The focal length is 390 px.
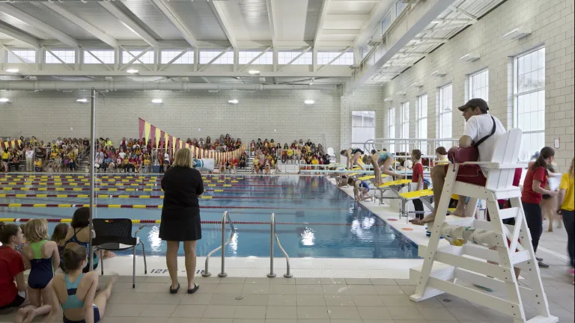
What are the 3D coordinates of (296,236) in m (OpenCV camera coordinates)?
(0.14, 1.21, 6.36)

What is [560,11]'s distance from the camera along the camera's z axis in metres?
8.22

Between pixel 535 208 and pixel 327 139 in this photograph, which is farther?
pixel 327 139

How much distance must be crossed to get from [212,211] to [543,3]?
28.8 feet

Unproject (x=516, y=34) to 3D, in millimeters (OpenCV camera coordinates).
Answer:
(5634, -3134, 9680)

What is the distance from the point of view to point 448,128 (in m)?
14.9

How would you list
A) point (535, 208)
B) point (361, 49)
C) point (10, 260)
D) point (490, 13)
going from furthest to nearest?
point (361, 49)
point (490, 13)
point (535, 208)
point (10, 260)

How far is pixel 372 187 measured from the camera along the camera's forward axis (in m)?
13.1

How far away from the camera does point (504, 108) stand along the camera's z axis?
10.7m

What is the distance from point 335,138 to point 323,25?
29.3ft

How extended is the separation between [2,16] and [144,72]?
536cm

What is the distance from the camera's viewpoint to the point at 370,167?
11891 mm

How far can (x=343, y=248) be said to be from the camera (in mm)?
5586

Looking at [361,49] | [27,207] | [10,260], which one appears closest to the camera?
[10,260]

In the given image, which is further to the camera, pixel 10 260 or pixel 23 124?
pixel 23 124

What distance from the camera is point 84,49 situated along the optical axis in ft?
60.3

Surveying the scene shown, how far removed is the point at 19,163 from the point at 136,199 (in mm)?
11206

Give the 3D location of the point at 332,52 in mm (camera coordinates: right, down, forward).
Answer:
(2147, -5250, 19000)

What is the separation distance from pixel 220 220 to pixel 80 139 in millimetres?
17557

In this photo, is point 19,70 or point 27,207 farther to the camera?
point 19,70

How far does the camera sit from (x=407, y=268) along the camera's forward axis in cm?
424

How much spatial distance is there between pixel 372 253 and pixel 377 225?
6.36ft

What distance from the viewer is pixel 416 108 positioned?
18.0m
